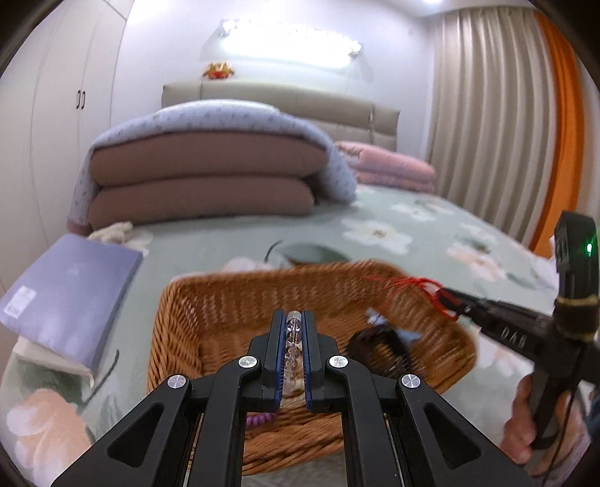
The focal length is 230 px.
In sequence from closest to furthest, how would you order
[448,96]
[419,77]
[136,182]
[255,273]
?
[255,273]
[136,182]
[448,96]
[419,77]

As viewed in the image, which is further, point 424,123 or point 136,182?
point 424,123

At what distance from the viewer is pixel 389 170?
46.72 inches

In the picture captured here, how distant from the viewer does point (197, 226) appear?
0.50 meters

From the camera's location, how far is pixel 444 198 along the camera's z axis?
1.77 meters

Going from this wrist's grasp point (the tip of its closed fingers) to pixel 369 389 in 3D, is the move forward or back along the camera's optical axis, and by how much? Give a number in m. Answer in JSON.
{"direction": "back", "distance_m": 0.065}

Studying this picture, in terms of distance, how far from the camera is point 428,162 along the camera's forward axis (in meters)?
1.91

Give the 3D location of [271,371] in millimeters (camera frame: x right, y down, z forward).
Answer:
(-9, 42, 77)

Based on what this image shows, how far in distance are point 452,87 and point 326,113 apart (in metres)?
1.30

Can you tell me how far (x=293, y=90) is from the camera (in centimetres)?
132.9

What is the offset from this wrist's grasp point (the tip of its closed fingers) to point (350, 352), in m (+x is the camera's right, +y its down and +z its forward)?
(0.050, 0.052, 0.063)

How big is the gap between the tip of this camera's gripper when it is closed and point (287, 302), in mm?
133

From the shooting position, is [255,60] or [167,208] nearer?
[167,208]

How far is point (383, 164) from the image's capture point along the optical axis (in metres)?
1.16

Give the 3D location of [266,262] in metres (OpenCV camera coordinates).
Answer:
(-0.049, 0.010, 0.397)

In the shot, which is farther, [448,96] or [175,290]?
[448,96]

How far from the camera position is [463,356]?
6.66 inches

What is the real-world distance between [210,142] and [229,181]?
10.6 cm

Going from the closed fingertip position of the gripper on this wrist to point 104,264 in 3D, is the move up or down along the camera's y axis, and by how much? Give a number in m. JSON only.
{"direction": "up", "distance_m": 0.022}

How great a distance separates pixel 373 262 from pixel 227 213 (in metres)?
0.39

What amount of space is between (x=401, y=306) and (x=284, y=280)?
15.1 cm

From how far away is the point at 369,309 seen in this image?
0.910 ft

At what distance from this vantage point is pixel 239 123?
1.568ft

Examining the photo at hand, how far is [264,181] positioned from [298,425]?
0.53m

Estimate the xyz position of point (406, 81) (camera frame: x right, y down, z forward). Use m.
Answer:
(1.070, -1.683, 1.561)

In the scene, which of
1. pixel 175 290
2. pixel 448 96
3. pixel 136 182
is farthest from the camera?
pixel 448 96

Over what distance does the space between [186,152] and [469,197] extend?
6.560 ft
